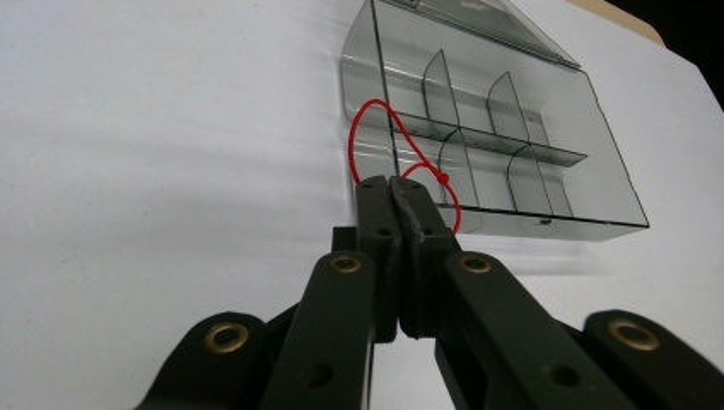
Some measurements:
[request] Depth to the spot at pixel (93, 125), please.
[reply] Measured from the camera, the spot at pixel (93, 125) is 0.15 m away.
[request] is the spot at pixel (663, 188) nearer to camera compared to the spot at pixel (188, 222)
True or false?
[reply] false
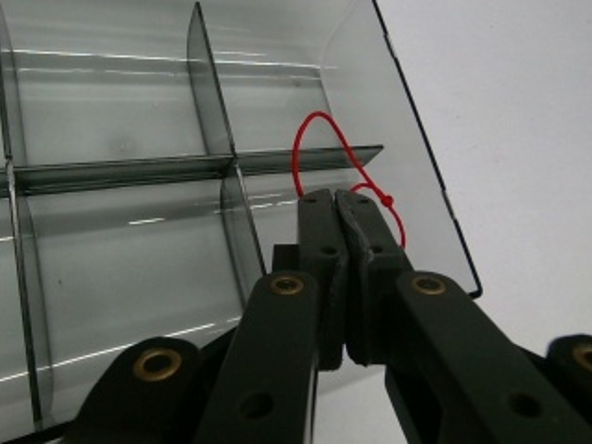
[request] Depth to the spot at pixel (217, 67), please.
[reply] Measured from the camera, the spot at pixel (217, 67) is 0.16 m away.
[request] is the spot at pixel (4, 200) nearer to camera compared to the spot at pixel (389, 256)
True or false?
[reply] false
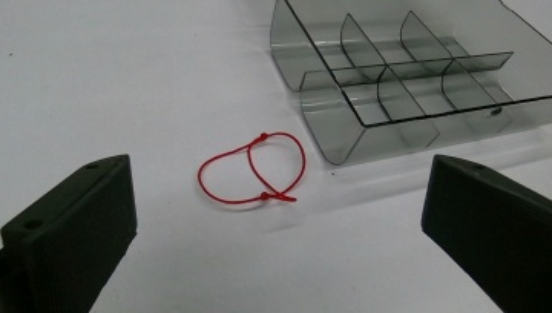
[request] Depth to the spot at pixel (469, 48), please.
[reply] Measured from the camera, the spot at pixel (469, 48) is 0.30 m away.
